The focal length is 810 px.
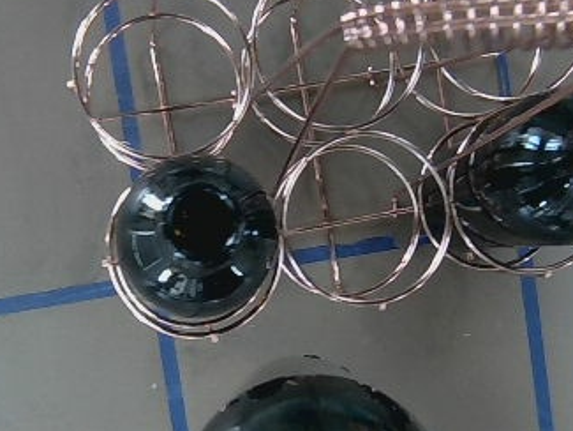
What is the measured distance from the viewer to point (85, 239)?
1.650 ft

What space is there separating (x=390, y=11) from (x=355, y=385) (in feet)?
0.318

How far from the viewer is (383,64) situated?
0.526 meters

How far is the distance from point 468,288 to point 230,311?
8.54 inches

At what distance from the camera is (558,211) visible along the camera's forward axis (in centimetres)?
36.6

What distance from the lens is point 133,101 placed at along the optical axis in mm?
509

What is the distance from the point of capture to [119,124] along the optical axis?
0.508m

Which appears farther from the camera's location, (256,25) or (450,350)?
(450,350)

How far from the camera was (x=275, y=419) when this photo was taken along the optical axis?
0.667 feet

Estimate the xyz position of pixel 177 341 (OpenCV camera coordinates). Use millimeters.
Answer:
(-69, 79, 508)

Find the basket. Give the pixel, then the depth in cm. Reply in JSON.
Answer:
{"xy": [524, 11], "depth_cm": 20.4}

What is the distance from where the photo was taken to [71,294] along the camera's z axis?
50.1cm

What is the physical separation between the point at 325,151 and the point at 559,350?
203 millimetres

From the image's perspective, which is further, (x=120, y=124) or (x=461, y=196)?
(x=120, y=124)

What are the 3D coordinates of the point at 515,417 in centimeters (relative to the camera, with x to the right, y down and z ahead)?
(15.1, 13.3, 53.1)

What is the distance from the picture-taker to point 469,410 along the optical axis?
52.8cm

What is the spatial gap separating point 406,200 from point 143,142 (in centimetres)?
17.0

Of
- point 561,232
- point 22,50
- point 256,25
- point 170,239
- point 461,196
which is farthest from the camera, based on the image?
point 22,50
